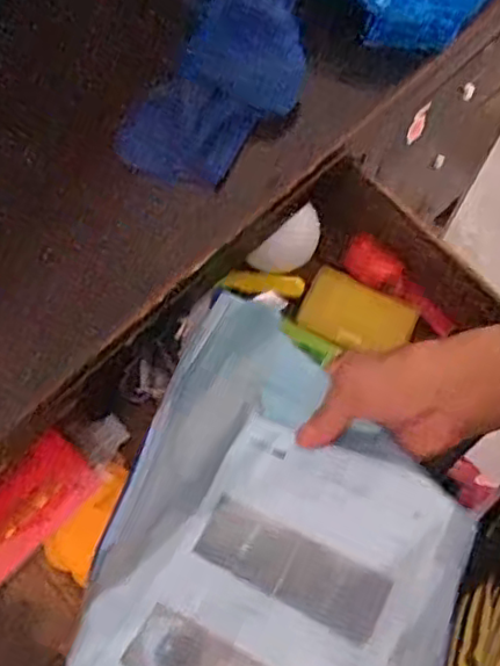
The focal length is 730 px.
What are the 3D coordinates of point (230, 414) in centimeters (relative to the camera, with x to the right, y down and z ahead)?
(-1.4, 5.7, 51.0)

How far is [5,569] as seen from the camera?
0.583 metres

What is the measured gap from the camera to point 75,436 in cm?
59.9

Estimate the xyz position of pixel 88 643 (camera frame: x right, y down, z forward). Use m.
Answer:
(-0.099, 0.191, 0.450)

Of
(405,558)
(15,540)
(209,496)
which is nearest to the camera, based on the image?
(405,558)

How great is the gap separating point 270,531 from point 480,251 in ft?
3.803

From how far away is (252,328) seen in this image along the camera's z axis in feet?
1.731

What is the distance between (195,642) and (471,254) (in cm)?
121.4

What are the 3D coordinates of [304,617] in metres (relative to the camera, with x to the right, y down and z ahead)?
(0.032, 0.167, 0.429)

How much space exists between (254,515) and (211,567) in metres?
0.042

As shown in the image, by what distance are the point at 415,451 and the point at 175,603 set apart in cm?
17.7

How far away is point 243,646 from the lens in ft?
1.397

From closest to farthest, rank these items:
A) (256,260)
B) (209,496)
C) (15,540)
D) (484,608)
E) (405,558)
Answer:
1. (484,608)
2. (405,558)
3. (209,496)
4. (15,540)
5. (256,260)

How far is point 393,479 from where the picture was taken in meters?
0.447

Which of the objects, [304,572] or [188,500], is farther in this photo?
[188,500]

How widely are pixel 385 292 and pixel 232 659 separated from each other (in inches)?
13.84

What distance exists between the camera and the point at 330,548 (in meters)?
0.444

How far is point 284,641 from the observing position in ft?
1.387

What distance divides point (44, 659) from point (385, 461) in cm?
32.7

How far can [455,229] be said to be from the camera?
59.80 inches

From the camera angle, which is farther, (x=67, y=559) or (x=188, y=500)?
(x=67, y=559)

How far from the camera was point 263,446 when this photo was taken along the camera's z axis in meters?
0.488

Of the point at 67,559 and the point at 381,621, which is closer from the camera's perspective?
the point at 381,621
